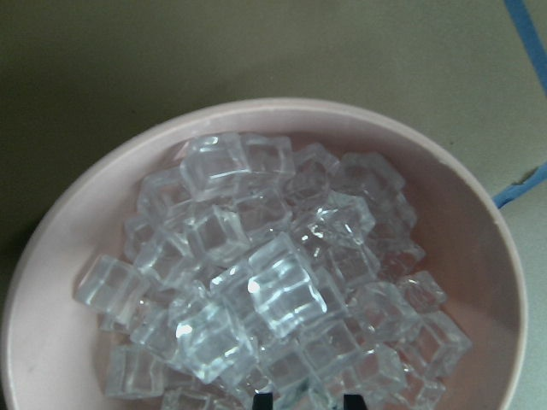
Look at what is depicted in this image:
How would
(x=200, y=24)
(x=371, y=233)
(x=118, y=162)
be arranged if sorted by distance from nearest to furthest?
(x=118, y=162) < (x=371, y=233) < (x=200, y=24)

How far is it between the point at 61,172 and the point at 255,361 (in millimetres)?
148

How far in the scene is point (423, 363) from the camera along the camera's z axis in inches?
7.54

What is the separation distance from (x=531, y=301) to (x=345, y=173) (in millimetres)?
188

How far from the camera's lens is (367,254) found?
19.3 cm

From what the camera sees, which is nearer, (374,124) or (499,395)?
(374,124)

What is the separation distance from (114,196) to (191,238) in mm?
38

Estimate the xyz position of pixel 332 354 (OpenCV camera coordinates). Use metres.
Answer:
(0.028, 0.073, 0.190)

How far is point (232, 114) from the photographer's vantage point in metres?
0.128

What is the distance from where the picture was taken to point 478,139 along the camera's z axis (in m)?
0.244

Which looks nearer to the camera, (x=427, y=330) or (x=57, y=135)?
(x=427, y=330)

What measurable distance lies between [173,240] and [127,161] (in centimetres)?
5.4

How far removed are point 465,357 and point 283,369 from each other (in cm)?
8.7

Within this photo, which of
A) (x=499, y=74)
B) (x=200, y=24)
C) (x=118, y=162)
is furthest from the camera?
(x=499, y=74)

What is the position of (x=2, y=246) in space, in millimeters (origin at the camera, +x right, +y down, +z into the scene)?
(-157, 25, 226)

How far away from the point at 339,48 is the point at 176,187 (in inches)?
4.91

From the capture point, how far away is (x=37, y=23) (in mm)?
206

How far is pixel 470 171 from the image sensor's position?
247 mm

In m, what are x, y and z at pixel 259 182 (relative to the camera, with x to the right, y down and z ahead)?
(-0.007, -0.010, 0.180)

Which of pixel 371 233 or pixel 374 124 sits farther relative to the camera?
pixel 371 233

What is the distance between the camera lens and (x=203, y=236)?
18.0 cm

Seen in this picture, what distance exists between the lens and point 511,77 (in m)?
0.237

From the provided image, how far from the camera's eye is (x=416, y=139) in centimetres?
13.5
